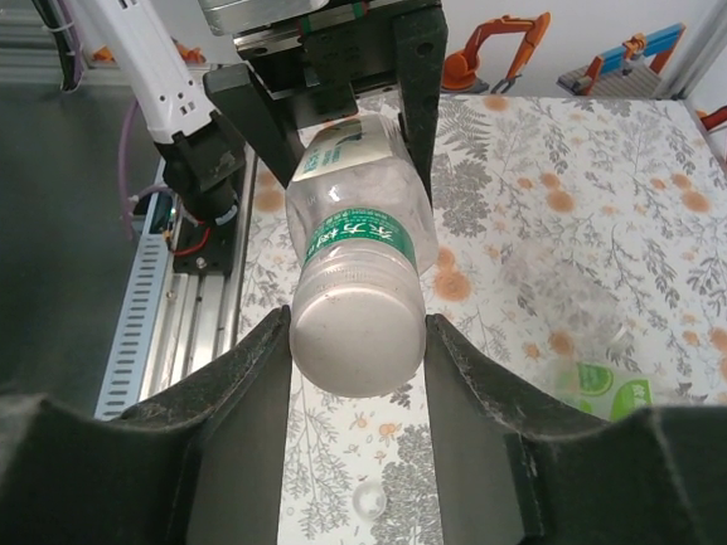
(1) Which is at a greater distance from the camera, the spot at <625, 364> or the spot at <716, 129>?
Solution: It would be the spot at <716, 129>.
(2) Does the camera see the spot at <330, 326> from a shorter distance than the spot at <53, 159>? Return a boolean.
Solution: True
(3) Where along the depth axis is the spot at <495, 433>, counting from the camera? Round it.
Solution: I'd say 0.07 m.
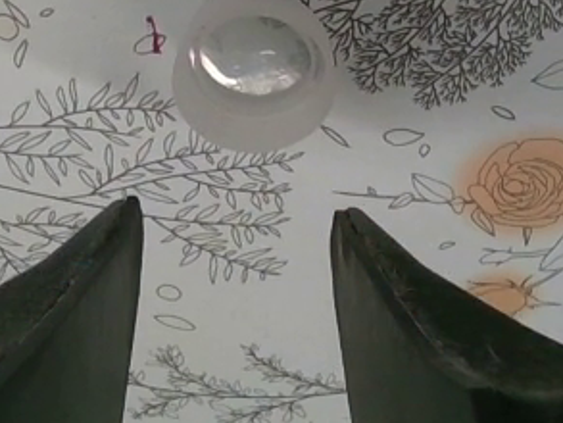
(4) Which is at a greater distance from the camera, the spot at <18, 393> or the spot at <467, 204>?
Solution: It would be the spot at <467, 204>.
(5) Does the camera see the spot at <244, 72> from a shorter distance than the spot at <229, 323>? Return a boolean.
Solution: True
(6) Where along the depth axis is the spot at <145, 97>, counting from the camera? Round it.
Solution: I'd say 0.16 m.
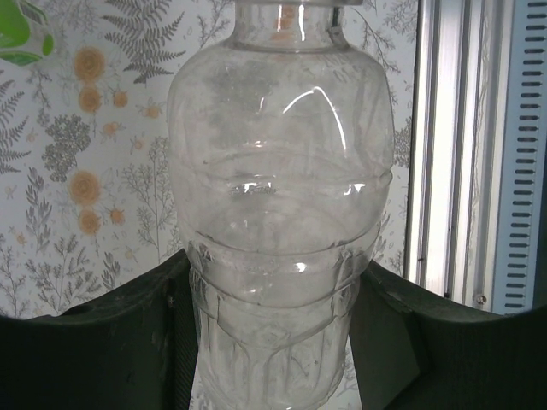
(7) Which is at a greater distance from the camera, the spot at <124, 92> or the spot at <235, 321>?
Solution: It would be the spot at <124, 92>.
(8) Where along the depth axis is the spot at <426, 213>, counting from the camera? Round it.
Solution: I'd say 0.36 m.
